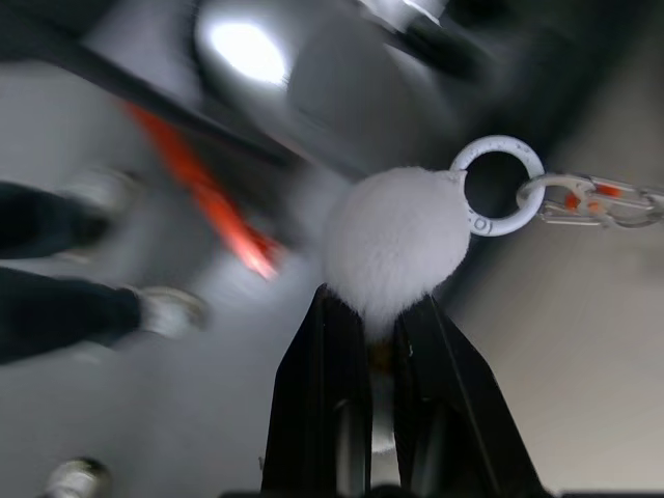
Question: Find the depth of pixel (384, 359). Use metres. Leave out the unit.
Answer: 0.074

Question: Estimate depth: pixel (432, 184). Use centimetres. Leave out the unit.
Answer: 7.9

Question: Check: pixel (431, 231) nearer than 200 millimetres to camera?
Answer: yes

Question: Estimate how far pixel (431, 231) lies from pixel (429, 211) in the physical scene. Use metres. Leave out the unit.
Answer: 0.004

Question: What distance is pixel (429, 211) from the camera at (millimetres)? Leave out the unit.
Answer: 75

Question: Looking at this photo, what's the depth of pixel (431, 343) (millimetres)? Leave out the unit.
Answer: 69

